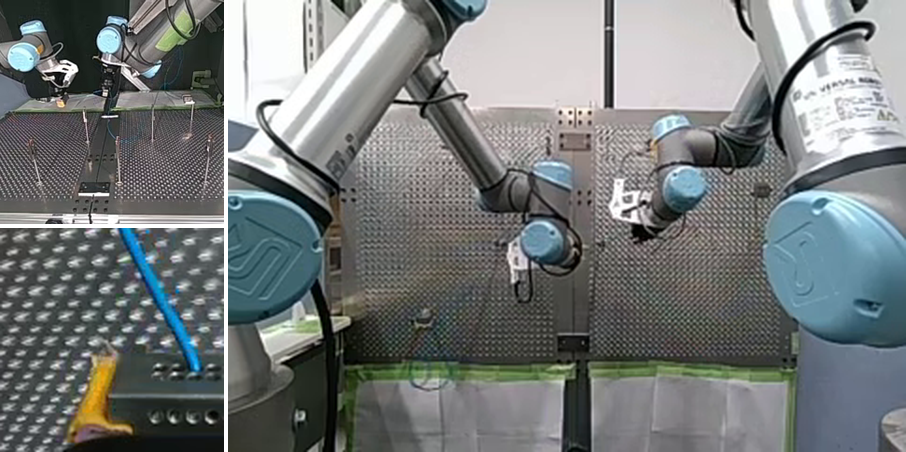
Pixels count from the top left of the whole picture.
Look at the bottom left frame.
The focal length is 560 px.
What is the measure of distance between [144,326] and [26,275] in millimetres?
98

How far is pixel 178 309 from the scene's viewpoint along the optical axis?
0.381m

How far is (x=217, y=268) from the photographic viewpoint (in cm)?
35.6

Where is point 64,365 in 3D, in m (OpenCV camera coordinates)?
(-0.036, 0.020, 0.447)

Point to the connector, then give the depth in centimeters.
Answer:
(210, 395), 10.7 centimeters

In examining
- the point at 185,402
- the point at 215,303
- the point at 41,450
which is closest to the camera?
the point at 185,402

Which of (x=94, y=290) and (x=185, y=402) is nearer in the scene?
(x=185, y=402)

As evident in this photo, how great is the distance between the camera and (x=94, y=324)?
16.50 inches

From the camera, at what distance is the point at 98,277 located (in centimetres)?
40.4

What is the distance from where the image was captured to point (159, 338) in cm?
39.6

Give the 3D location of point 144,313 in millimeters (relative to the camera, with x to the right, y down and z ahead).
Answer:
(23, -19, 395)

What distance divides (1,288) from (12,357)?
57 millimetres

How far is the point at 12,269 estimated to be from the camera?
17.24 inches

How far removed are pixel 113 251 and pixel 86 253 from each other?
0.021 m

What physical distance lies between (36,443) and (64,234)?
0.187 m

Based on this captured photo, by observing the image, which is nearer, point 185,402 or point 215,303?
point 185,402

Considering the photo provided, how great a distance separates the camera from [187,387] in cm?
11.0

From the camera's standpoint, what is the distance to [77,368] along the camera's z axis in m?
0.442
